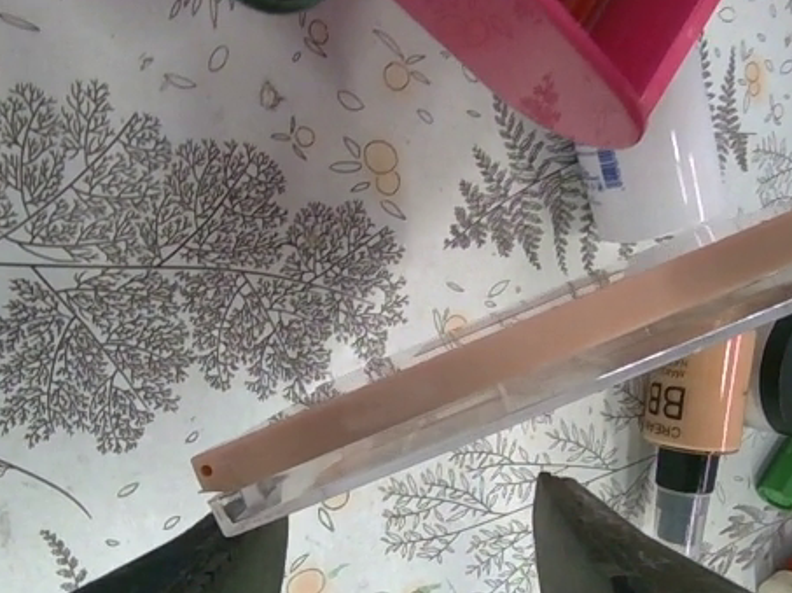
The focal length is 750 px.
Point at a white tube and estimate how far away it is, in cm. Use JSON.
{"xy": [658, 193], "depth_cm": 23.9}
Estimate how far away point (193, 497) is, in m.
0.210
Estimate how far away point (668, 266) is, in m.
0.099
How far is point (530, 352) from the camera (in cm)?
10.2
